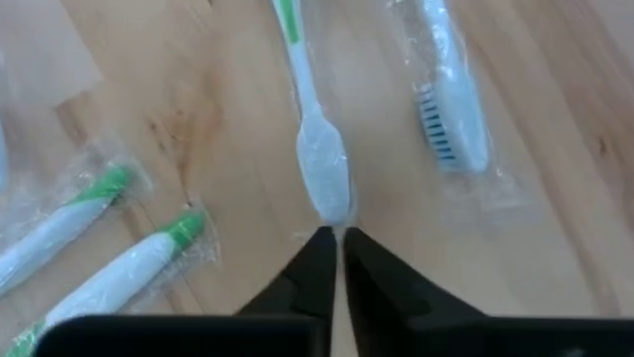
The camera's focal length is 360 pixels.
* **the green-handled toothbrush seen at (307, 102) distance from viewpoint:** 12.0 centimeters
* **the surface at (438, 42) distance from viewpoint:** 11.0 centimeters
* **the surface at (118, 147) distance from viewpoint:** 12.1 centimeters
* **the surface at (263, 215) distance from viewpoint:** 12.3 centimeters
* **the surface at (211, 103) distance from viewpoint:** 12.0 centimeters
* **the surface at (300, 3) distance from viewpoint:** 11.8 centimeters
